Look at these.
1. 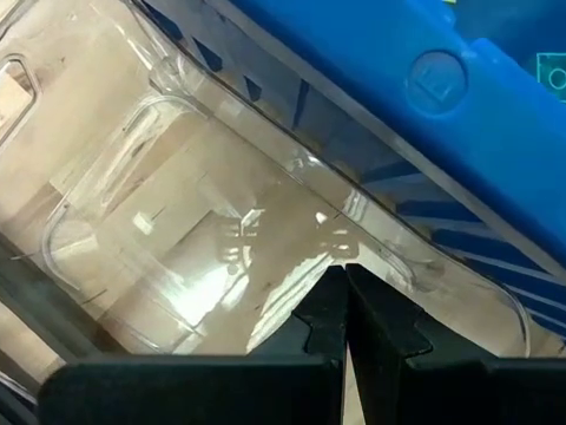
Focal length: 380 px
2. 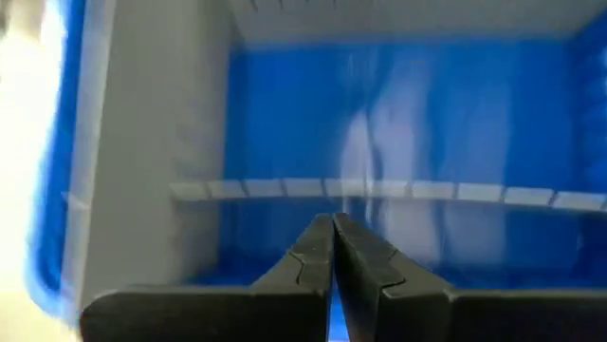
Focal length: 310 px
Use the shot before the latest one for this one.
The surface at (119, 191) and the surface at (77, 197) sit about 27mm from each other.
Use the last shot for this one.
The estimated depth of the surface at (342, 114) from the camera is 403mm.
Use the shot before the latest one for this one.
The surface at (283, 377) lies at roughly 34mm from the camera.
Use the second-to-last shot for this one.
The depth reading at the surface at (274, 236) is 261mm.
